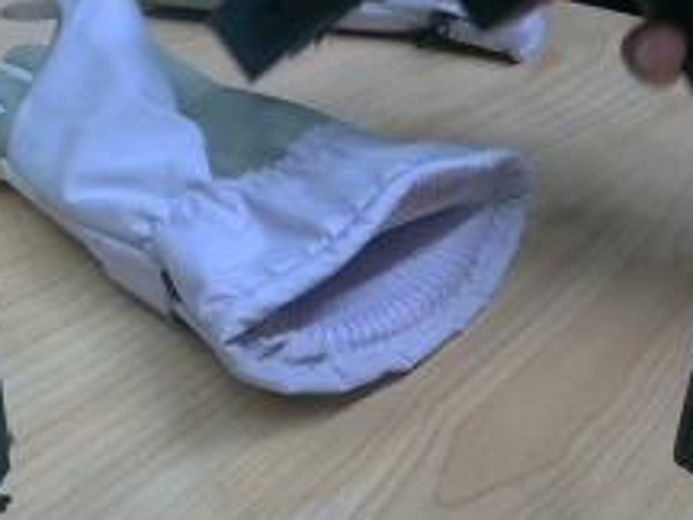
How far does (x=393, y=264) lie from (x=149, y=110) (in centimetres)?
8.8

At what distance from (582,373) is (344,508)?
0.08 metres

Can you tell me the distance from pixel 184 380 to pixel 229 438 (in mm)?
23

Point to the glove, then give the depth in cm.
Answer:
(239,207), 18.3 cm

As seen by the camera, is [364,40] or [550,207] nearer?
[550,207]

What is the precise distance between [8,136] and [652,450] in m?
0.21

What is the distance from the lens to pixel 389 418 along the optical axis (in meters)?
0.17

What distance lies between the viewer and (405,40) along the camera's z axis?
39.6 centimetres

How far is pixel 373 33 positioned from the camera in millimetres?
404

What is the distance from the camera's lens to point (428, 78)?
1.150 ft

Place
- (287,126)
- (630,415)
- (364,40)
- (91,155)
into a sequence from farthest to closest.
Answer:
(364,40)
(287,126)
(91,155)
(630,415)

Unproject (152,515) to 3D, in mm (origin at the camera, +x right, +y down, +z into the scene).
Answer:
(-41, 54, 141)

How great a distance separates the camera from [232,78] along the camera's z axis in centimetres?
33.9

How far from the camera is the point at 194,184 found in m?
0.19

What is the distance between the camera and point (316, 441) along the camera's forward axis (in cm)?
16.1

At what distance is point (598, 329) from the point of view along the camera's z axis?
20.1 centimetres

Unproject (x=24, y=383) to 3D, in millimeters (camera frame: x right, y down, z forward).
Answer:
(-83, 32, 169)

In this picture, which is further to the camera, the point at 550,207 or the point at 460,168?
the point at 550,207
